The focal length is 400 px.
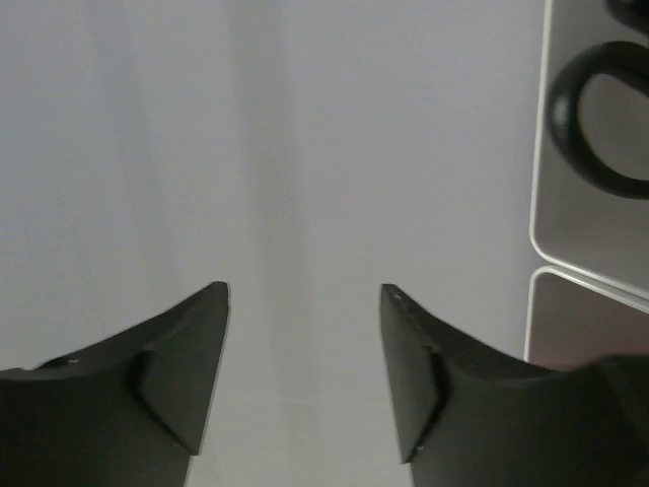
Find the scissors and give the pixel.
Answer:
(588, 132)

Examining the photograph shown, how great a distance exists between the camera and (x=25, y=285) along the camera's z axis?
618 millimetres

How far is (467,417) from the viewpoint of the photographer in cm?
6.2

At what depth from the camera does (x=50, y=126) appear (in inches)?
20.99

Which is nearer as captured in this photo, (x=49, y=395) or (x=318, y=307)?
(x=49, y=395)

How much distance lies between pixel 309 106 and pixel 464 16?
0.194 m

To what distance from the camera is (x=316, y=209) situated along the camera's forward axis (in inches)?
20.34

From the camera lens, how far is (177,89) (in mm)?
496

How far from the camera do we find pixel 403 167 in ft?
1.592

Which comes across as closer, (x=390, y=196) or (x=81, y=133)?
(x=390, y=196)

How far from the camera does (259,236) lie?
0.540 meters

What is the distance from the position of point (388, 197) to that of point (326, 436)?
392mm

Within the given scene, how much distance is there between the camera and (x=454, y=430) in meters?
0.069

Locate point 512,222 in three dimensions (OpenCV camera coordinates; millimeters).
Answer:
(240, -30, 485)

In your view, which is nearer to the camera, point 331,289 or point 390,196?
point 390,196

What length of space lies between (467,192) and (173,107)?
38.2 cm

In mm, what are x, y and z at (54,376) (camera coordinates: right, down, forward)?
(-40, 20, 60)

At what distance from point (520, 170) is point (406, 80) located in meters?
0.171
